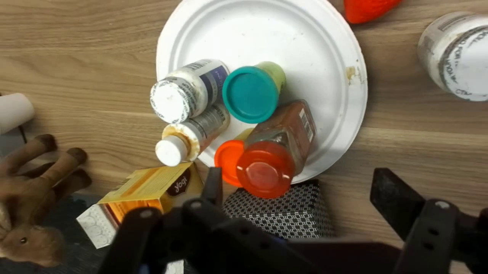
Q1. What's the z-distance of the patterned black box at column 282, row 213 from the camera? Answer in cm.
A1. 28 cm.

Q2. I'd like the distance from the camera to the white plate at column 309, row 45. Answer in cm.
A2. 26 cm.

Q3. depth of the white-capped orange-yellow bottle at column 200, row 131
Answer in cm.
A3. 26 cm.

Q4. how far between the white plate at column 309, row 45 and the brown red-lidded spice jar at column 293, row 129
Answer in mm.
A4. 84 mm.

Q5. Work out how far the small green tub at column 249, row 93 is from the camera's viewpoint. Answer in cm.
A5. 24 cm.

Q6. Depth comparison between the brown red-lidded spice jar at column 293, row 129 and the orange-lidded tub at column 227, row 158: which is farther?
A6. The orange-lidded tub.

